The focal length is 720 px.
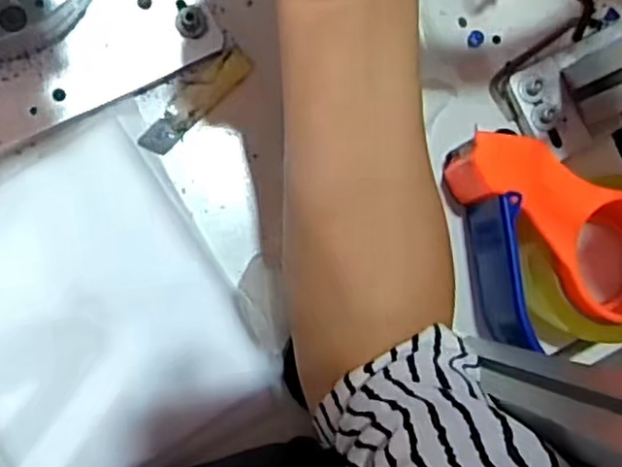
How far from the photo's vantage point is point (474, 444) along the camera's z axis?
11.50 inches

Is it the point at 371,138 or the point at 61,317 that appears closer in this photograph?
the point at 371,138

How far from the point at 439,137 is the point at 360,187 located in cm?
17.2

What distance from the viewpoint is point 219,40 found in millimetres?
448

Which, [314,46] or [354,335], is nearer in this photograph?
[314,46]

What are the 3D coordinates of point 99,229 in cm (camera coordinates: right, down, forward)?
(-12.9, -0.2, 43.8)

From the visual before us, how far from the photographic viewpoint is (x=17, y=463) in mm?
424

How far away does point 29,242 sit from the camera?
0.432 meters

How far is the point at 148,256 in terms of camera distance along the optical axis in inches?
17.36

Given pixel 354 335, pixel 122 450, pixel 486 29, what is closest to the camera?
pixel 354 335

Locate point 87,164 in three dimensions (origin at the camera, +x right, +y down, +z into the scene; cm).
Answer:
(-13.6, -4.2, 44.0)

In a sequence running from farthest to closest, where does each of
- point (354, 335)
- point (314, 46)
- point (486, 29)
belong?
point (486, 29)
point (354, 335)
point (314, 46)

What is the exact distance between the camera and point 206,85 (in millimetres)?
452

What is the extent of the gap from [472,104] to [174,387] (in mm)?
269

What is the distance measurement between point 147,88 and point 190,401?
0.194 meters

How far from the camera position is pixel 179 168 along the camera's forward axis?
454 millimetres

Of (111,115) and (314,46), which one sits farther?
(111,115)

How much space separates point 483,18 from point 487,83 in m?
0.043

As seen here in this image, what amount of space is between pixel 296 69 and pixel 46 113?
0.201 m

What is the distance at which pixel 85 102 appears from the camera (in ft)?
1.440

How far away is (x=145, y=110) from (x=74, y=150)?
4.9cm

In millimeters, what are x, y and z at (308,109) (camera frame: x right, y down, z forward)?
(-1, -53, 309)

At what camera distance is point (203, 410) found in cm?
43.2
